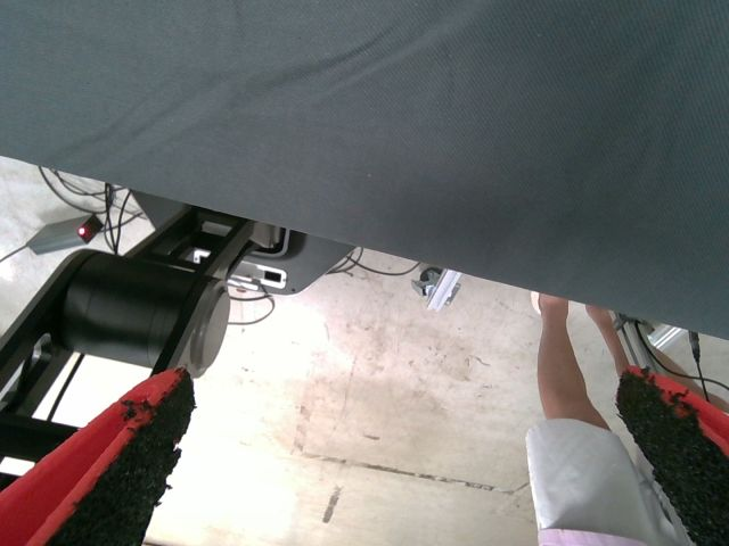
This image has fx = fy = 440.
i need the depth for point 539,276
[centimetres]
21.6
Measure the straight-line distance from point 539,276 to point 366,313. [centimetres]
128.4
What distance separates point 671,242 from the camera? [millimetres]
195
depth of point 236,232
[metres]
0.688
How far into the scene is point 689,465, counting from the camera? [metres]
0.074
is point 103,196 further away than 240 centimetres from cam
no
